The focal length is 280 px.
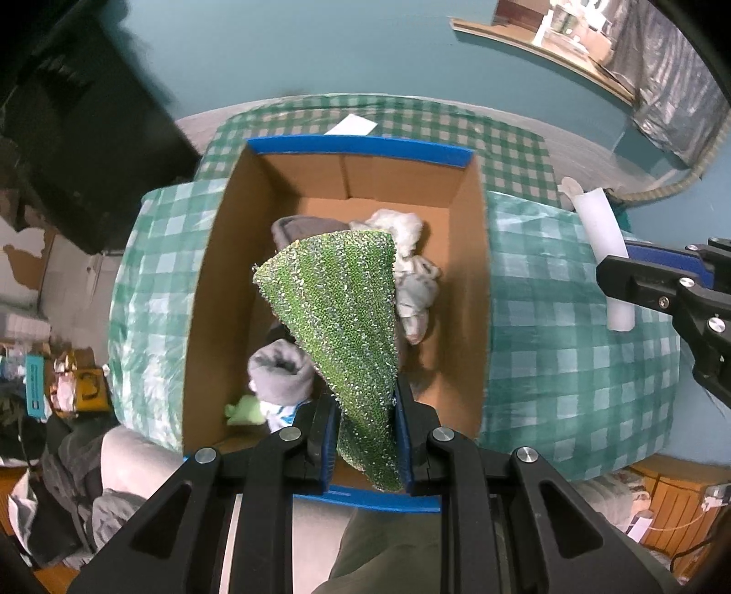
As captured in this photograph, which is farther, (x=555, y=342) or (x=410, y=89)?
(x=410, y=89)

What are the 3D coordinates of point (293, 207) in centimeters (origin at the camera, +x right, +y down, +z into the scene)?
(-8.7, -12.4, 32.3)

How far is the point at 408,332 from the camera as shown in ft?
0.844

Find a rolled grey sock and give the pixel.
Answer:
(283, 370)

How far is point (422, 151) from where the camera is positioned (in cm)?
22.1

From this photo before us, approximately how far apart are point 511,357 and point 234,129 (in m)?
1.012

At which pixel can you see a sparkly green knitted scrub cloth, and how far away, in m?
(343, 315), 0.092 m

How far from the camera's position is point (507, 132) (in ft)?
2.301

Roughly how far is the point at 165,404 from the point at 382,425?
33.9 centimetres

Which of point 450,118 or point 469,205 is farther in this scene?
point 450,118

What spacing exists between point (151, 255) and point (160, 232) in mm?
37

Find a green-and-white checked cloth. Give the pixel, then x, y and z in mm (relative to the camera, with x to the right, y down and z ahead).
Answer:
[570,357], at (260, 62, 278)

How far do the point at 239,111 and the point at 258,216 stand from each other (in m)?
0.836

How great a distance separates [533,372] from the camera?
278 millimetres

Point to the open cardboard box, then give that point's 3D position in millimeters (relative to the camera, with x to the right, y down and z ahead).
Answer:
[205, 292], at (-133, -13, 209)

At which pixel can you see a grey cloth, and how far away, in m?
(297, 225), 0.241 m

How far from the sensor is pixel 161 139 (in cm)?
70.4

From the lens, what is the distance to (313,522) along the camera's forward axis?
48.7 cm

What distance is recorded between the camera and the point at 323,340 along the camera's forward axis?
8.8cm

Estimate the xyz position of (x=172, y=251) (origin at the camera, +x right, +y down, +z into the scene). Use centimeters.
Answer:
(-27.0, -8.0, 32.3)

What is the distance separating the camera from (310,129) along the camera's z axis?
29.35 inches

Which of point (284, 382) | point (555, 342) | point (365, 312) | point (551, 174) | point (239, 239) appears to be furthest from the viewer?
point (551, 174)
